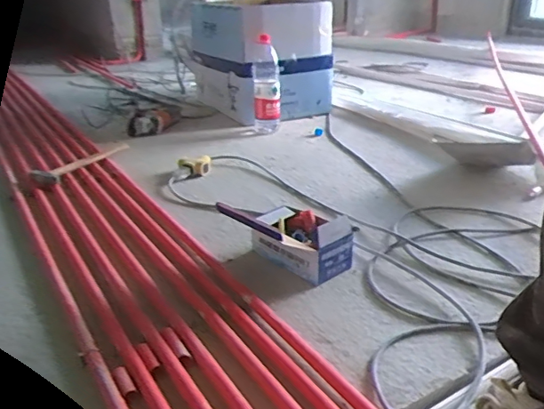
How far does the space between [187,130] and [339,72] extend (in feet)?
3.562

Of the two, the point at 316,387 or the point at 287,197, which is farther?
the point at 287,197

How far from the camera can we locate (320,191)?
1324 mm

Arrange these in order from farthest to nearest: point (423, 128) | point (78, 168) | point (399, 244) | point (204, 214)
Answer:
point (423, 128), point (78, 168), point (204, 214), point (399, 244)

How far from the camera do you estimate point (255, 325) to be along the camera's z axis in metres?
0.814

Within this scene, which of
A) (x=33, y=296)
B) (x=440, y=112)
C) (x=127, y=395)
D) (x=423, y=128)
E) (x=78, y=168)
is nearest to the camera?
(x=127, y=395)

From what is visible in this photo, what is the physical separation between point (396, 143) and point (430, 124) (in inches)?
4.95

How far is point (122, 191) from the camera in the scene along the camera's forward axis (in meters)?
1.337

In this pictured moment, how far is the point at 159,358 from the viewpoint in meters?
0.730

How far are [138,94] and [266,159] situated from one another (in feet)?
3.806

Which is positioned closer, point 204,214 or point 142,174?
point 204,214

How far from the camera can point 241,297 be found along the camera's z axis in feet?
2.902

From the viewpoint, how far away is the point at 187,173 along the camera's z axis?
55.57 inches

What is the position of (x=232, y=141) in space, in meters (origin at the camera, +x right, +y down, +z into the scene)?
(-0.129, -0.204, 1.681)

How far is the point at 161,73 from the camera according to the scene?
2810 mm

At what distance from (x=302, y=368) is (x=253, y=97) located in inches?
47.75

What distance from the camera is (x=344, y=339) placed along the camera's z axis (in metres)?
0.782

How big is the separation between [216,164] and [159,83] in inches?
51.60

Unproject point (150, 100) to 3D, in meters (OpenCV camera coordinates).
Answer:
(-0.552, -0.475, 2.349)

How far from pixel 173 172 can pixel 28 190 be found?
39.3 cm

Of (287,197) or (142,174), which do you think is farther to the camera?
(142,174)

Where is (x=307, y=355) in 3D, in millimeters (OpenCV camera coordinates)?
(51, 221, 757)

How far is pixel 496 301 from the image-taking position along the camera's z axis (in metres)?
0.854
